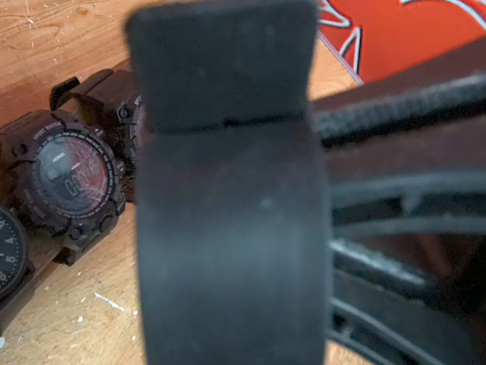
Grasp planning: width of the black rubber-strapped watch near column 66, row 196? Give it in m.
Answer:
about 0.063 meters
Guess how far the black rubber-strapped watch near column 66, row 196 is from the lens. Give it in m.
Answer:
about 0.198 meters
